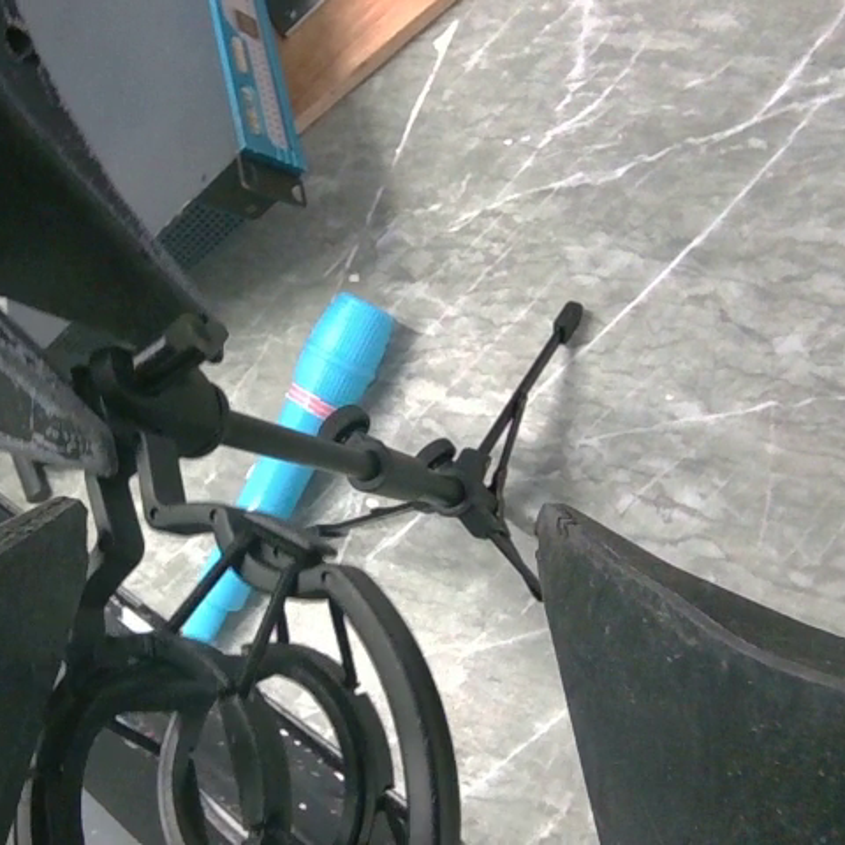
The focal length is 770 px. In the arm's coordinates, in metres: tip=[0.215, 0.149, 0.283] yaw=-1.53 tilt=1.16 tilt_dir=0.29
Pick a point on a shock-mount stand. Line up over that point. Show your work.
Shock-mount stand: at (139, 673)
Going straight down, the gripper lands at: (597, 562)
Gap right in the picture ≈ -0.044 m
Gap up in the picture ≈ -0.031 m
Picture right, in the arm's axes = (cos(yaw), sin(yaw)) = (cos(-1.53), sin(-1.53)) = (0.041, -0.999)
Picture up, in the arm's axes = (-sin(yaw), cos(yaw)) = (0.999, 0.041)
Move = gap right × picture right + gap up × picture up = -0.044 × (0.041, -0.999) + (-0.031) × (0.999, 0.041) = (-0.033, 0.043) m
Goal = tip + move = (0.215, 0.149) + (-0.033, 0.043) = (0.182, 0.192) m
Length of the move = √((-0.033)² + 0.043²) = 0.054 m
Lined up before the move (within 0.02 m)? 0.054 ≥ 0.02, so no
